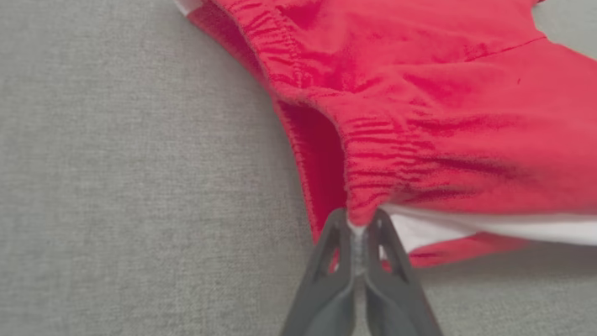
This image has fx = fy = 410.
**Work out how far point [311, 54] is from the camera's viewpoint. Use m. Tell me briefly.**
It's 0.195 m away.

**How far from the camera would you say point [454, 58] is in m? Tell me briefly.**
It's roughly 0.221 m from the lens.

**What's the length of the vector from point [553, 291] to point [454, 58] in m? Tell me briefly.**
The distance is about 0.133 m.

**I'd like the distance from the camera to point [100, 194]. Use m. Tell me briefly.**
It's about 0.166 m away.

